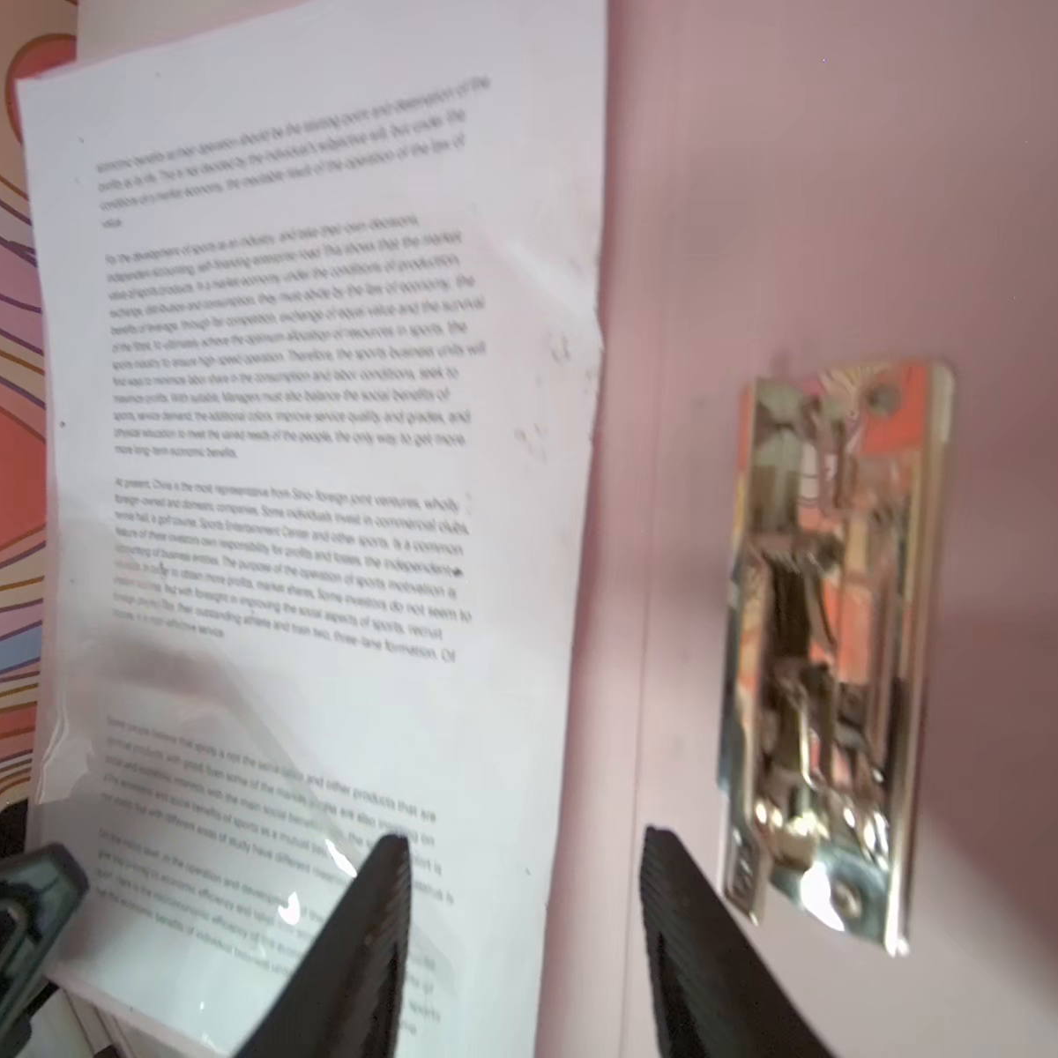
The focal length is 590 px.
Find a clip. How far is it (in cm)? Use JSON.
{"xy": [834, 642], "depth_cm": 11.7}
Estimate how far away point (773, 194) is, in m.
0.122
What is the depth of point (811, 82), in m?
0.117
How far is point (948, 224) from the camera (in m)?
0.104
